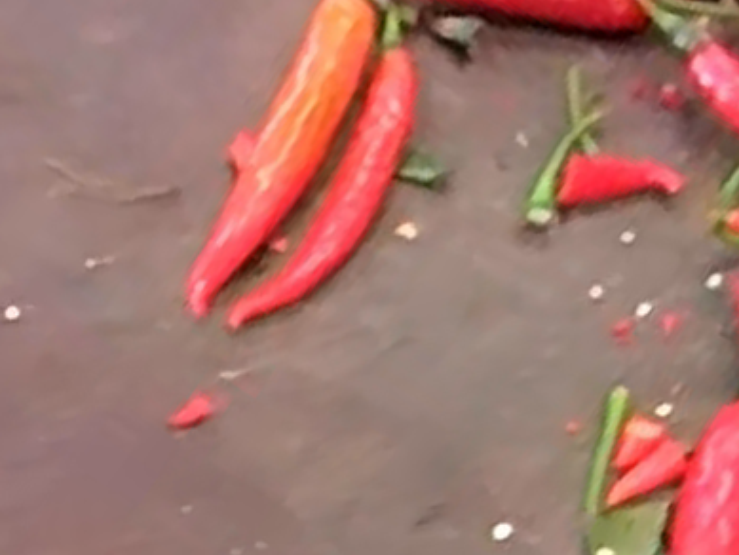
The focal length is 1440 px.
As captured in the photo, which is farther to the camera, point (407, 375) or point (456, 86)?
point (456, 86)

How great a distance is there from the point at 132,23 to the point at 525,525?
0.793 ft

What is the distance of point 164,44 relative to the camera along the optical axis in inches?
21.07

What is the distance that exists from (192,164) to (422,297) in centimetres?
9.3

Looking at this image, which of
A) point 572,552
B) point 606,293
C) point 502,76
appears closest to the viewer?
point 572,552

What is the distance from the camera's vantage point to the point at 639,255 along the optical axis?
1.609ft

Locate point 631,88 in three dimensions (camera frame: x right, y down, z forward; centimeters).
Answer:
(9.7, -7.0, 54.0)

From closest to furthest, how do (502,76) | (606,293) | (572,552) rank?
(572,552) < (606,293) < (502,76)

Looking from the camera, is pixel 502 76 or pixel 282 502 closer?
pixel 282 502

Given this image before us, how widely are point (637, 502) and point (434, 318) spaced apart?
0.294 feet

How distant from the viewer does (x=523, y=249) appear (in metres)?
0.489

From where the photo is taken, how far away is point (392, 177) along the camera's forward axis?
49.6cm

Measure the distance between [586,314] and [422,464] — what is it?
8.0 centimetres

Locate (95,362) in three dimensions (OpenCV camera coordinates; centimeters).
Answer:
(-8.6, 2.7, 45.3)

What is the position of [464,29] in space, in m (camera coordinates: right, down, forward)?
(0.035, -0.091, 0.536)

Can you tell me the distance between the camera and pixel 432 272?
19.06 inches

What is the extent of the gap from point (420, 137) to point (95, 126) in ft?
0.374

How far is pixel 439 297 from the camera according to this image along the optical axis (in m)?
0.480

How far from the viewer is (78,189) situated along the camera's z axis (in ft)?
1.609

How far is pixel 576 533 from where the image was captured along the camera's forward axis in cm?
43.0

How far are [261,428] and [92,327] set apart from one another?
0.213ft

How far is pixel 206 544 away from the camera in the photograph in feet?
1.381

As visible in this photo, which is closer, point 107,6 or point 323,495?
point 323,495
